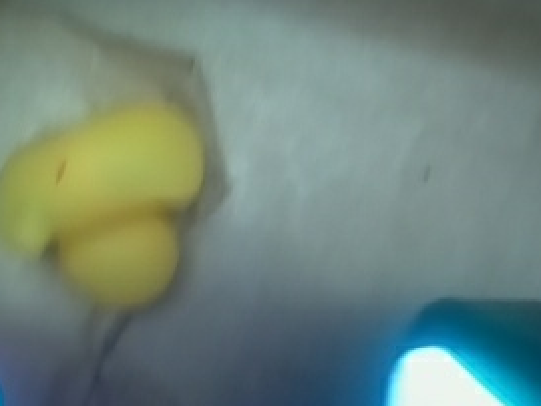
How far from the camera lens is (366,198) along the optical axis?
0.389ft

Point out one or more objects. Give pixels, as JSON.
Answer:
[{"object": "yellow duck", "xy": [104, 205]}]

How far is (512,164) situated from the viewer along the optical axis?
0.121 metres

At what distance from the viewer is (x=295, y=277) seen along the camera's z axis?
0.118 metres

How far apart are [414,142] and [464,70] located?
1.6 centimetres

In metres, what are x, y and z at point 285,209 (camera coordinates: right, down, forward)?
(0.003, 0.001, 0.117)

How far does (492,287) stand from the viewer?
120 millimetres

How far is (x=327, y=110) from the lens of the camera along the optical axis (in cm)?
11.8

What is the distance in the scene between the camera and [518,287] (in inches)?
4.74

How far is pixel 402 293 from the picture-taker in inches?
4.67

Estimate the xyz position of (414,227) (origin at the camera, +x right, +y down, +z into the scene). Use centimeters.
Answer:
(2.5, 0.4, 11.9)

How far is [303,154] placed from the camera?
11.8cm
